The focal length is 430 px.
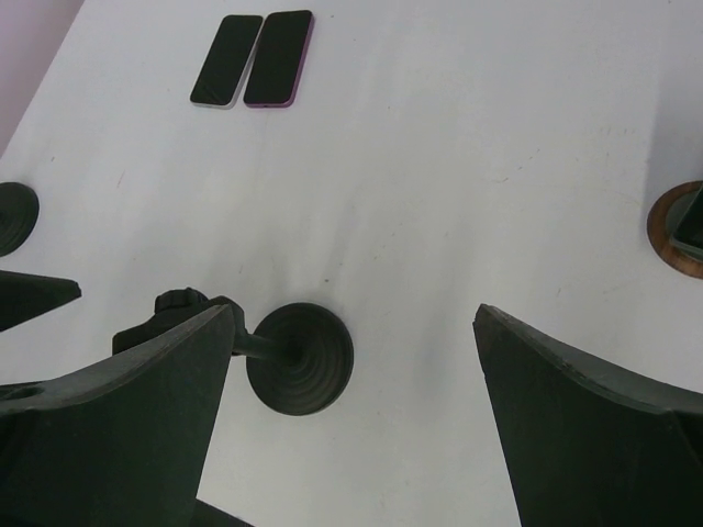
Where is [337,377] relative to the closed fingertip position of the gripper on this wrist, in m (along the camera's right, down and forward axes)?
(-0.017, 0.091, 0.267)

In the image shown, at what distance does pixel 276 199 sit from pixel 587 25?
398 millimetres

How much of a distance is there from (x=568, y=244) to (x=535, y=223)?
0.036 metres

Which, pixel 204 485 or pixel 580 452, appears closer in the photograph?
pixel 580 452

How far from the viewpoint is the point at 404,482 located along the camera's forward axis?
1.262 feet

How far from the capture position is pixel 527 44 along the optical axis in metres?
0.481

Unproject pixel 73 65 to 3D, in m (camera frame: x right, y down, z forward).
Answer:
(-0.450, -0.319, 0.673)

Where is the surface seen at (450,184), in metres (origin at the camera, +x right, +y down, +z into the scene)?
(0.100, -0.086, 0.456)

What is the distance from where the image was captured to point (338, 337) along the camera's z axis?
426mm

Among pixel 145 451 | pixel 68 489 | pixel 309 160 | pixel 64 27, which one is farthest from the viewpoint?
pixel 64 27

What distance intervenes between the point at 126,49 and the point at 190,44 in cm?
11.6

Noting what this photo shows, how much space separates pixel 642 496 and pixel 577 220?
39.4 cm

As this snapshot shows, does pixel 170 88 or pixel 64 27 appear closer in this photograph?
pixel 170 88

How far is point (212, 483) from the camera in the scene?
42.8 cm

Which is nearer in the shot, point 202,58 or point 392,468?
point 392,468

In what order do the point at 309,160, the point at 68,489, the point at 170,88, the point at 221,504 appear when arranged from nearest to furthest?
the point at 68,489, the point at 221,504, the point at 309,160, the point at 170,88

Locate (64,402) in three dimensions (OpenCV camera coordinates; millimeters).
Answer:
(-47, 22, 69)

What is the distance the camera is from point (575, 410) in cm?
8.2

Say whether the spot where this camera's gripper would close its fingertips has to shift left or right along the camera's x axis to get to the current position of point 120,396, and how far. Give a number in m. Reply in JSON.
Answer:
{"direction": "left", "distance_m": 0.043}

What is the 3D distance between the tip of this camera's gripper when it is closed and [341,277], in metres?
0.308

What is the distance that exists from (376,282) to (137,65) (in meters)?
0.506

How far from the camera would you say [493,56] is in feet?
1.600

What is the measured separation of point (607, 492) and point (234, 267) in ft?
1.511

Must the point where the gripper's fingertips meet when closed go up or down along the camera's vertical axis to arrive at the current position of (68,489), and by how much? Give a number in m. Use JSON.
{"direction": "down", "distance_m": 0.019}

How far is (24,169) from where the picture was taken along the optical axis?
63.2 cm

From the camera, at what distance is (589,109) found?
0.442 meters

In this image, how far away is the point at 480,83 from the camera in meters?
0.482
